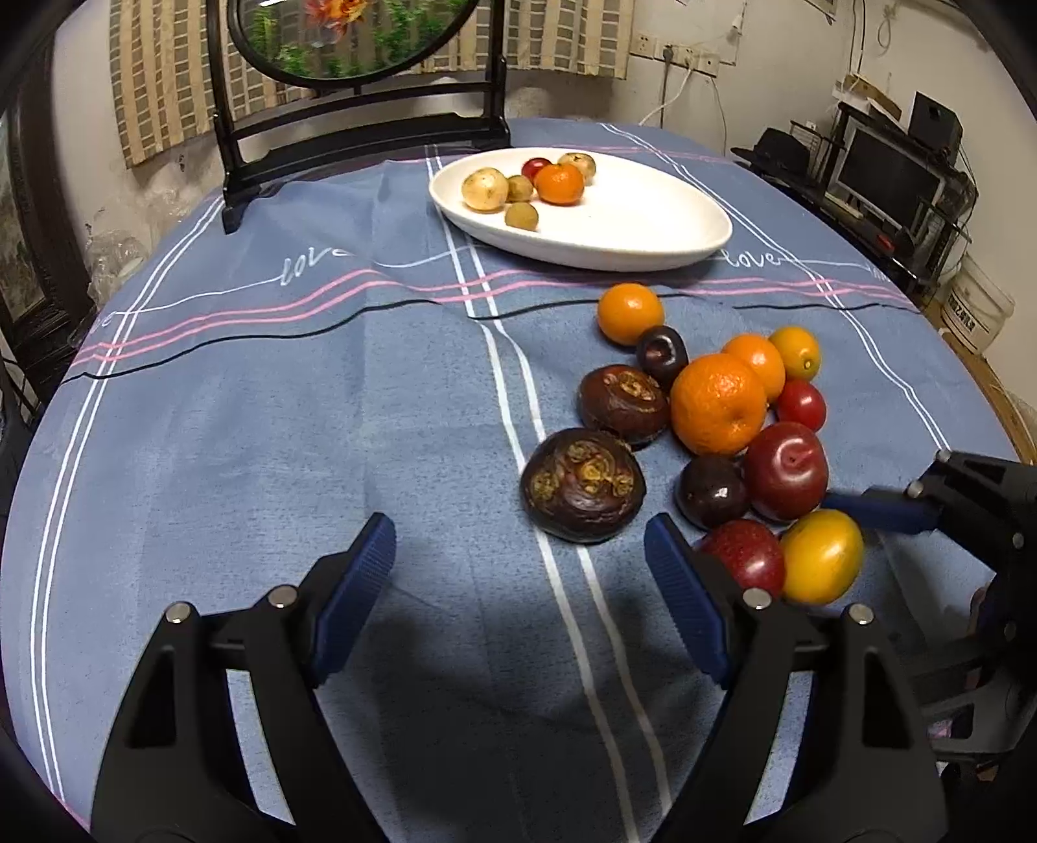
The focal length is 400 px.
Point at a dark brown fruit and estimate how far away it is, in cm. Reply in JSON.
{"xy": [581, 484], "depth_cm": 13.4}
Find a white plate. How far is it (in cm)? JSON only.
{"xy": [639, 218], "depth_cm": 31.6}
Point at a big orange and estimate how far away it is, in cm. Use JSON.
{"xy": [718, 399], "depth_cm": 14.6}
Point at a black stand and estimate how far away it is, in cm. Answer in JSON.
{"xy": [487, 130], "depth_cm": 41.5}
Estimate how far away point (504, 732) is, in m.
0.10
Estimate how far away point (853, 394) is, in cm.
19.8
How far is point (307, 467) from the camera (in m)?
0.15
